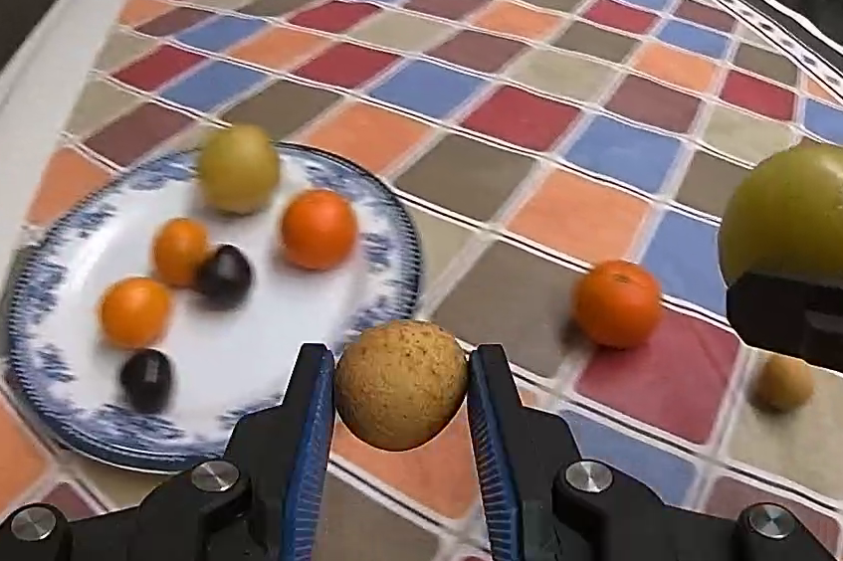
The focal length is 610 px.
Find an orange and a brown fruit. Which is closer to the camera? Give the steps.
Orange: pixel (617, 303), depth ≈ 24.9 cm
Brown fruit: pixel (400, 383), depth ≈ 10.9 cm
Compare the depths: 10.9 < 24.9
Closer: brown fruit
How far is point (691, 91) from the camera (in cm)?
43.9
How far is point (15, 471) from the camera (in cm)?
21.5
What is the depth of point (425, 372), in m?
0.111
